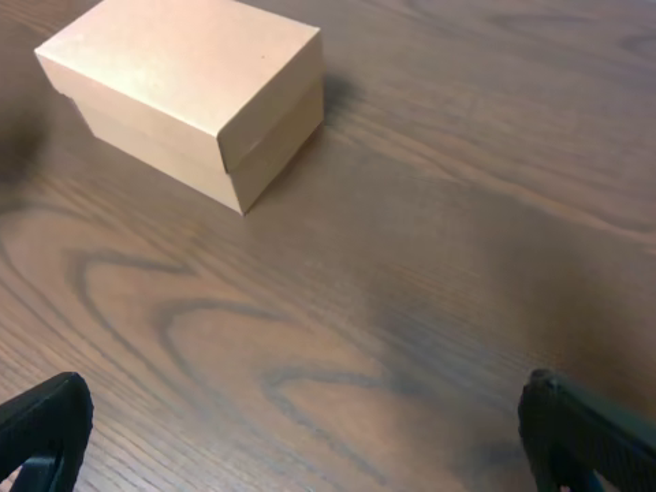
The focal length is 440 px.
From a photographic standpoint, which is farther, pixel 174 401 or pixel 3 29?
pixel 3 29

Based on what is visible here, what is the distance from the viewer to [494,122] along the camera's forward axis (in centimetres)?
43.0

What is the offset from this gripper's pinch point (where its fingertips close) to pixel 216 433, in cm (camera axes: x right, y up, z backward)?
(-6.8, -9.1, -19.7)

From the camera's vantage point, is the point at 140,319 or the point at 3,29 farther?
the point at 3,29

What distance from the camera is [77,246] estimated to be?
1.204ft

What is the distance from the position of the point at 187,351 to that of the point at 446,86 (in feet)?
1.161

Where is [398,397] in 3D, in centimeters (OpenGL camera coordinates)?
(4.7, -10.2, -30.4)

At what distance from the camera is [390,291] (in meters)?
0.343

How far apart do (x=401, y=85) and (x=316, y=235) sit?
0.199m

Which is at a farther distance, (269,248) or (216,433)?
(269,248)

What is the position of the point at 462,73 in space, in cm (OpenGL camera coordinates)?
(13.9, 17.9, -46.6)

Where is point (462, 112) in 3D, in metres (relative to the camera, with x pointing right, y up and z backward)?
(0.130, 0.129, -0.437)

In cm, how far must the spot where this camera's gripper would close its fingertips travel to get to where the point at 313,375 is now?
22.4

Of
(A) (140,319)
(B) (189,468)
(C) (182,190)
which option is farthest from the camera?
(C) (182,190)

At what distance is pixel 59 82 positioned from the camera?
0.363m

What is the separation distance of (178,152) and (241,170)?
0.190ft

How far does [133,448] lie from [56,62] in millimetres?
299

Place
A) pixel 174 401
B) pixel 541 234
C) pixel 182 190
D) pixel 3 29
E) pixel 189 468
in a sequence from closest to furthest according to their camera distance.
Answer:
1. pixel 189 468
2. pixel 174 401
3. pixel 541 234
4. pixel 182 190
5. pixel 3 29

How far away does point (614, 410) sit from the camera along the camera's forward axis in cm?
7.9

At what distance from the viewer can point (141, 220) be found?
0.379 meters

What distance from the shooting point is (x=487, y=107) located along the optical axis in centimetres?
44.0

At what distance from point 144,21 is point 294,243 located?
22.4 cm

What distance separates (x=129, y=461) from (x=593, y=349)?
1.069ft

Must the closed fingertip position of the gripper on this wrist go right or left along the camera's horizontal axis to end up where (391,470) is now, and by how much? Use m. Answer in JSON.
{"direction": "right", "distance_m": 0.046}

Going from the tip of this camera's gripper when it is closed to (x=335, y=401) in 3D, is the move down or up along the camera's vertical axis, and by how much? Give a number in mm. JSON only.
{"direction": "down", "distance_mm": 71}

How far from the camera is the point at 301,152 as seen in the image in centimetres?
41.5

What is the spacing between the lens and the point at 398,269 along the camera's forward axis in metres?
0.352
